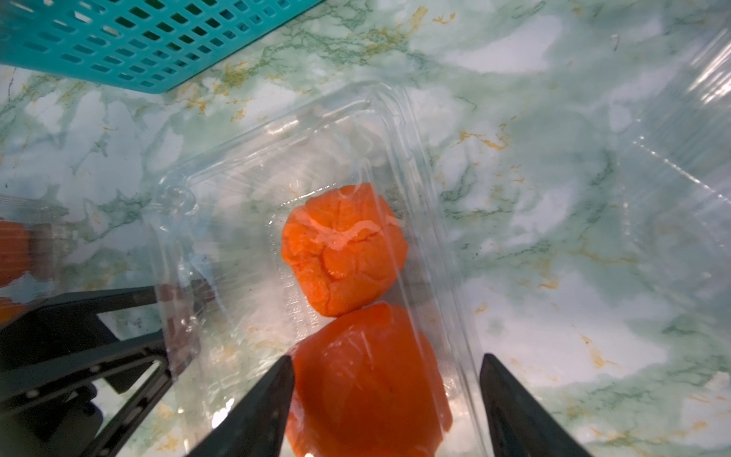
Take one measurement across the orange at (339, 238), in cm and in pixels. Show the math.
Actual size ≈ 5.9 cm
Edge pixels: (315, 196), (375, 299)
Size in the image = sqrt((375 - 315)^2 + (299 - 196)^2) = 119 px
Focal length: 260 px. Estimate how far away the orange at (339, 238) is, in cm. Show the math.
Distance = focal length * actual size / size in the image = 260 * 5.9 / 119 = 12.9 cm
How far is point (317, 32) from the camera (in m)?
0.184
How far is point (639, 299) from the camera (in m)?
0.135
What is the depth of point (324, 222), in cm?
12.9
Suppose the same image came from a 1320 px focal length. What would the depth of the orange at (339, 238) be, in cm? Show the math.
Distance = focal length * actual size / size in the image = 1320 * 5.9 / 119 = 65.4 cm
